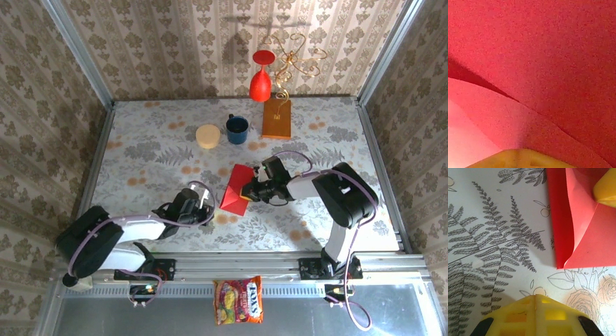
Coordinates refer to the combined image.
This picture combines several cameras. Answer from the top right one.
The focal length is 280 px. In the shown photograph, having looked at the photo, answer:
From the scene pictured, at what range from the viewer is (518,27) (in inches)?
2.98

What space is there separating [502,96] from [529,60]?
0.77 inches

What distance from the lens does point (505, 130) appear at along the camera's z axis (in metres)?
0.10

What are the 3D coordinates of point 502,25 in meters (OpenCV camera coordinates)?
(-0.008, -0.017, 0.080)

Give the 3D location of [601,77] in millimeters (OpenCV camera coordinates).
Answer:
(15, -2, 63)

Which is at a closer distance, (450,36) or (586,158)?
(586,158)

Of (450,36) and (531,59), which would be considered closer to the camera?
(531,59)

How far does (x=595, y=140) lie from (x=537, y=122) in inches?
0.76

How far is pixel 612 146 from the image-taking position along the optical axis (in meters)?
0.07

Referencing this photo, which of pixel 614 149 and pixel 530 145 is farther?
pixel 530 145

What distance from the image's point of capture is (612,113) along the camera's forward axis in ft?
0.21

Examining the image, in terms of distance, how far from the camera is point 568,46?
6.7cm

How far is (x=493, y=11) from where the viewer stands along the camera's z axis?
8.0cm

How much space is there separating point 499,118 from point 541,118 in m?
0.02

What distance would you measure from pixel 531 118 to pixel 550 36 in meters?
0.03

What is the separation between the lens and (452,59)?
0.350 ft

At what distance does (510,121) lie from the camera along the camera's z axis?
0.306ft
